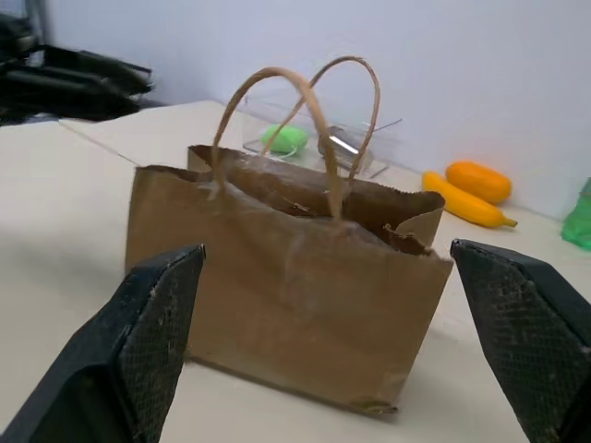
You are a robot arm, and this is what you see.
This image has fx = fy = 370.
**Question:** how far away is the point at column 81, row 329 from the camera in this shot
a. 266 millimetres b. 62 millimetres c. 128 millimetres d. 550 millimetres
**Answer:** b

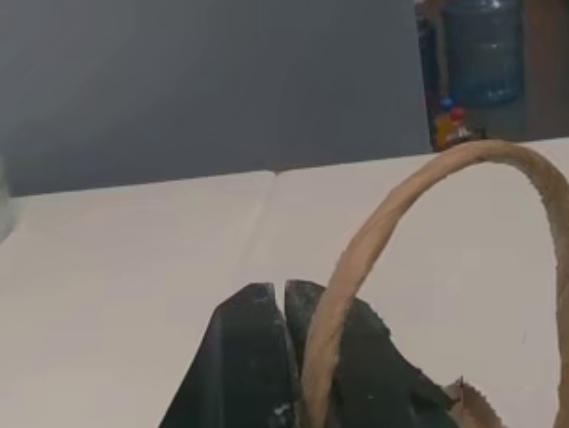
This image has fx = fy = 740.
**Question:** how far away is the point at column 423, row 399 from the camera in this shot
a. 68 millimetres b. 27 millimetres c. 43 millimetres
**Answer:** a

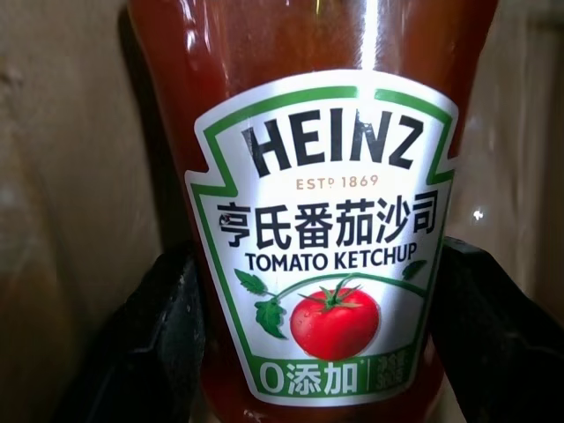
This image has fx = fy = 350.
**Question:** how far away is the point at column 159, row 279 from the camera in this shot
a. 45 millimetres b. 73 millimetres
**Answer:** b

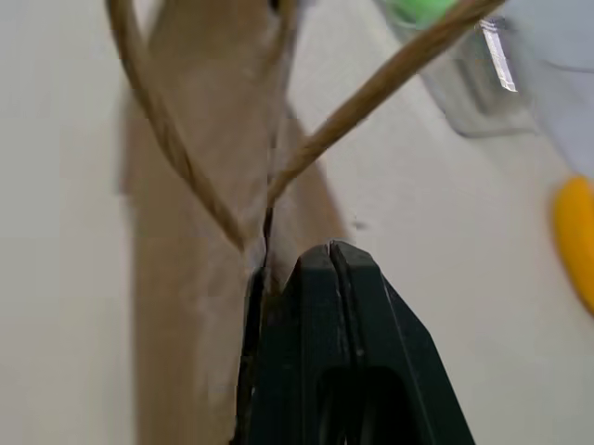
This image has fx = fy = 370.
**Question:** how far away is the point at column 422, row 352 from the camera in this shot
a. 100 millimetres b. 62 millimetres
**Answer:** b

